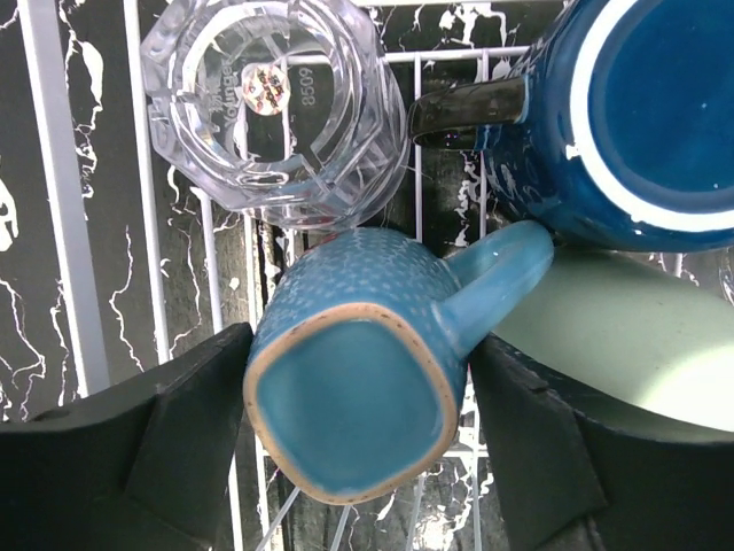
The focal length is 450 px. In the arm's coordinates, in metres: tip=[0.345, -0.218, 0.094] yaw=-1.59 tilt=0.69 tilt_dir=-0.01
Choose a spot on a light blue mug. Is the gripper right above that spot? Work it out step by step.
Light blue mug: pixel (357, 402)
Where the gripper would land: (362, 337)
Offset right in the picture ≈ -0.001 m
Offset up in the picture ≈ -0.004 m
Picture right, in the arm's axes = (cos(yaw), sin(yaw)) = (cos(-1.59), sin(-1.59)) = (-0.019, -1.000)
Picture up, in the arm's axes = (-sin(yaw), cos(yaw)) = (1.000, -0.019)
Move = offset right × picture right + offset up × picture up = -0.001 × (-0.019, -1.000) + (-0.004) × (1.000, -0.019) = (-0.004, 0.001) m
Target = tip + move = (0.345, -0.218) + (-0.004, 0.001) = (0.341, -0.217) m
Distance to move = √((-0.004)² + 0.001²) = 0.004 m
Lined up (within 0.02 m)? 0.004 < 0.02, so yes
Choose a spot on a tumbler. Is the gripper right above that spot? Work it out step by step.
Tumbler: pixel (619, 346)
Where the gripper would land: (362, 337)
Offset right in the picture ≈ 0.069 m
Offset up in the picture ≈ 0.007 m (as if seen from straight overhead; perspective puts the point's pixel below the landing spot)
Picture right, in the arm's axes = (cos(yaw), sin(yaw)) = (cos(-1.59), sin(-1.59)) = (-0.019, -1.000)
Picture up, in the arm's axes = (-sin(yaw), cos(yaw)) = (1.000, -0.019)
Move = offset right × picture right + offset up × picture up = 0.069 × (-0.019, -1.000) + 0.007 × (1.000, -0.019) = (0.006, -0.069) m
Target = tip + move = (0.345, -0.218) + (0.006, -0.069) = (0.351, -0.287) m
Distance to move = √(0.006² + (-0.069)²) = 0.069 m
Lined up (within 0.02 m)? 0.069 ≥ 0.02, so no
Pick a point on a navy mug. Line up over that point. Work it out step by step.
Navy mug: pixel (642, 115)
Where the gripper would land: (362, 337)
Offset right in the picture ≈ 0.073 m
Offset up in the picture ≈ 0.068 m
Picture right, in the arm's axes = (cos(yaw), sin(yaw)) = (cos(-1.59), sin(-1.59)) = (-0.019, -1.000)
Picture up, in the arm's axes = (-sin(yaw), cos(yaw)) = (1.000, -0.019)
Move = offset right × picture right + offset up × picture up = 0.073 × (-0.019, -1.000) + 0.068 × (1.000, -0.019) = (0.067, -0.074) m
Target = tip + move = (0.345, -0.218) + (0.067, -0.074) = (0.412, -0.292) m
Distance to move = √(0.067² + (-0.074)²) = 0.100 m
Already lined up (within 0.02 m)? 0.100 ≥ 0.02, so no
